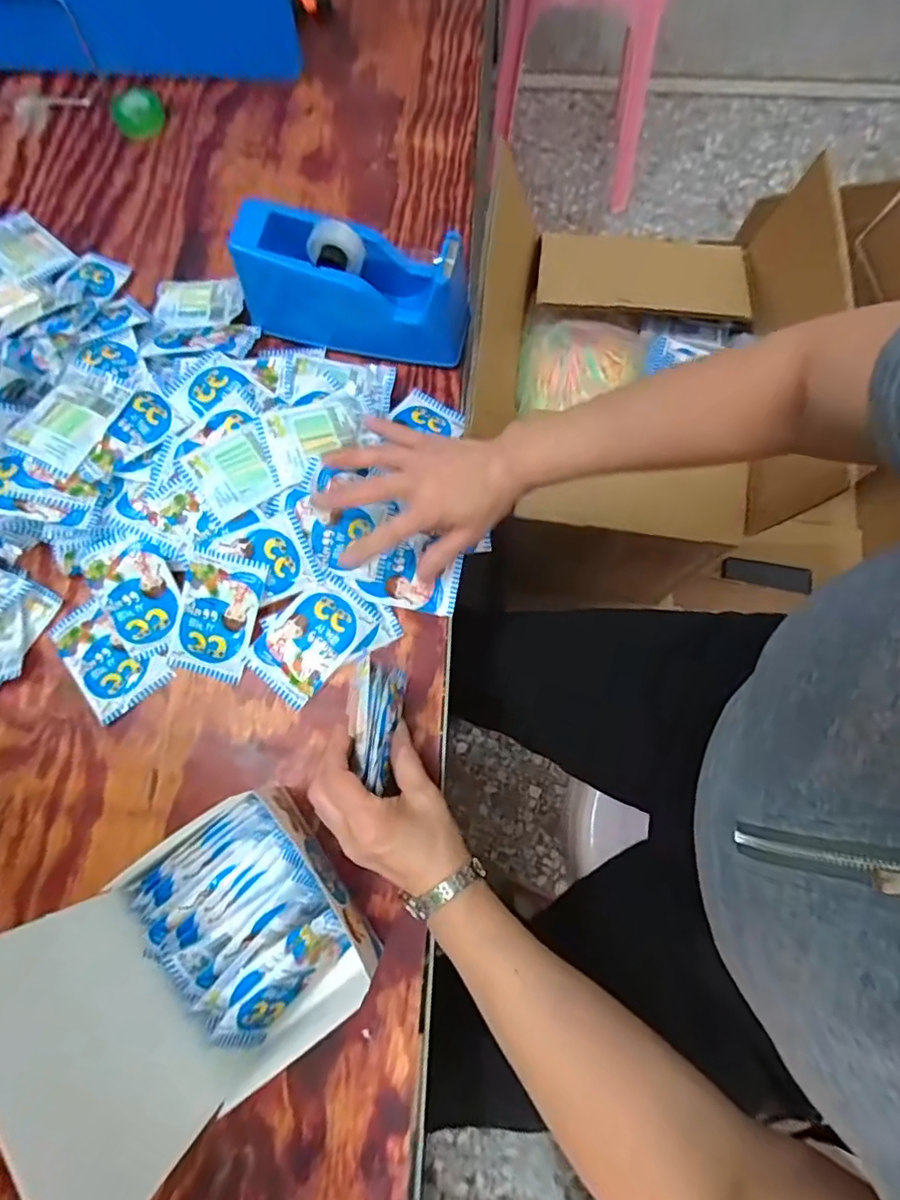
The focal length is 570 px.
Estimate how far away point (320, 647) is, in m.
0.468
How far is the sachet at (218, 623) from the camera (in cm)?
47.0
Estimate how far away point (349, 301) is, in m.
0.491
